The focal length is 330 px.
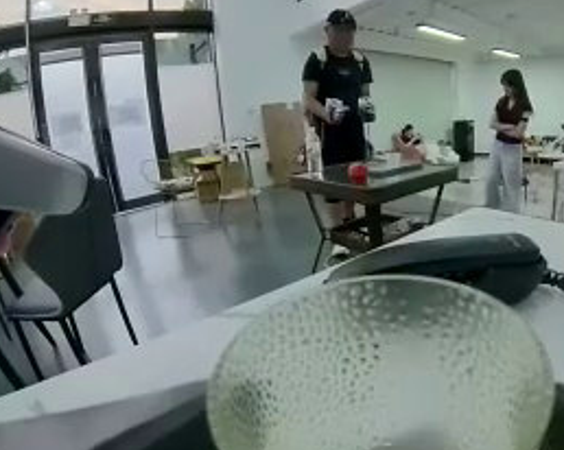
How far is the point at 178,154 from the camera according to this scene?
526.0cm

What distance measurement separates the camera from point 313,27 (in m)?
4.791

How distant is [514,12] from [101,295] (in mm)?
5838

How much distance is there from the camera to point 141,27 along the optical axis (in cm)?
456.9

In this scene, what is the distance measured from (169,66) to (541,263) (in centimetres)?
567.1

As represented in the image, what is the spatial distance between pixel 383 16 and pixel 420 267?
5.407 metres

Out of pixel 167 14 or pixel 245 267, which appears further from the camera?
pixel 167 14

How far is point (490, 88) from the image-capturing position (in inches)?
187.61

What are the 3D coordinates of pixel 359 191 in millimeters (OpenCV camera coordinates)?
(294, -133, 1246)

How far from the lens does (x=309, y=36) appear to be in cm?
526.3

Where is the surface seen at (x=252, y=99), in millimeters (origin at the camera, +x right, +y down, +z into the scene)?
(-527, -1995, 5255)

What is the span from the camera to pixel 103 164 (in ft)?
15.763

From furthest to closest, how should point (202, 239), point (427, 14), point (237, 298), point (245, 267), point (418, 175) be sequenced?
point (427, 14), point (202, 239), point (245, 267), point (237, 298), point (418, 175)

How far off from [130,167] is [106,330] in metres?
3.449

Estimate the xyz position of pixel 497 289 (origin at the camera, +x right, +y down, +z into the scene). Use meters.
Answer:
(0.171, 0.054, 0.225)

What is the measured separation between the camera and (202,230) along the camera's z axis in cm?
373.7

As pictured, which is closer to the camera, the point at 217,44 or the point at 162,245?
the point at 162,245

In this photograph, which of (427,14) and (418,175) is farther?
(427,14)

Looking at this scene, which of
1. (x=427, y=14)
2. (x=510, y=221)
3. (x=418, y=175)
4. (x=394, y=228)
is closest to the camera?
(x=510, y=221)

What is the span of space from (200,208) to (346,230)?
331.0 cm

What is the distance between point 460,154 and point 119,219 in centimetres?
557.8

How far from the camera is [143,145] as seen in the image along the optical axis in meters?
5.021

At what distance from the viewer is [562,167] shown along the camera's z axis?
2.033 m
